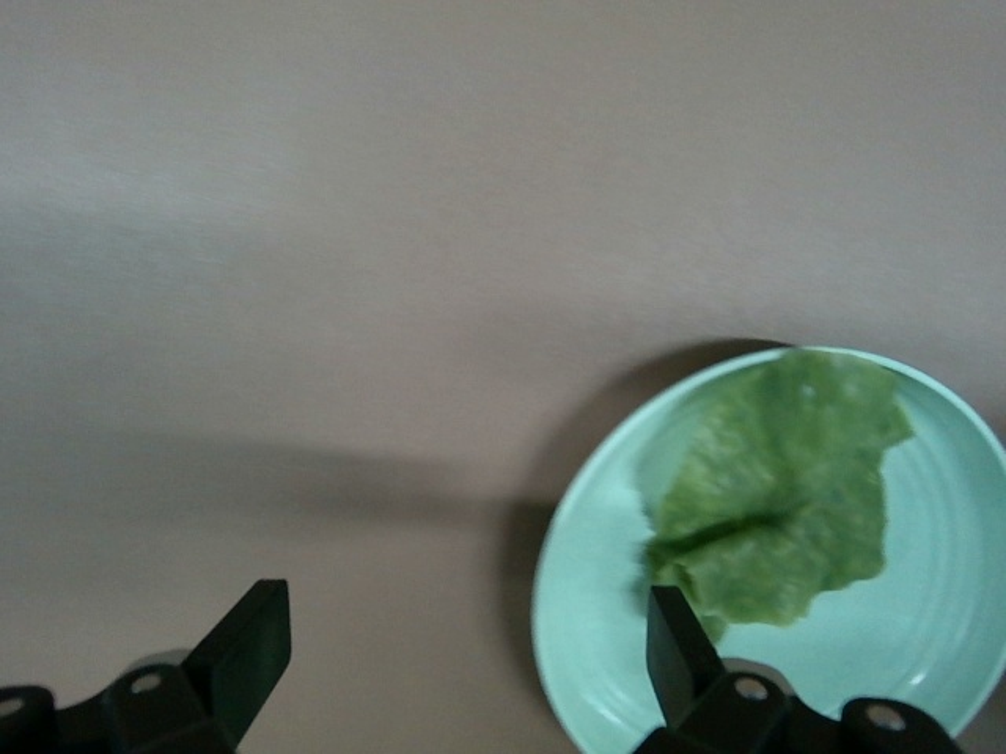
Grasp planning: width of the lettuce at <780, 489>? Report lengths in cm.
9.2 cm
What's the as-the-crow-flies distance from the lettuce at <780, 489> to the mint plate at <929, 613>? Report lengths in cm.
9.8 cm
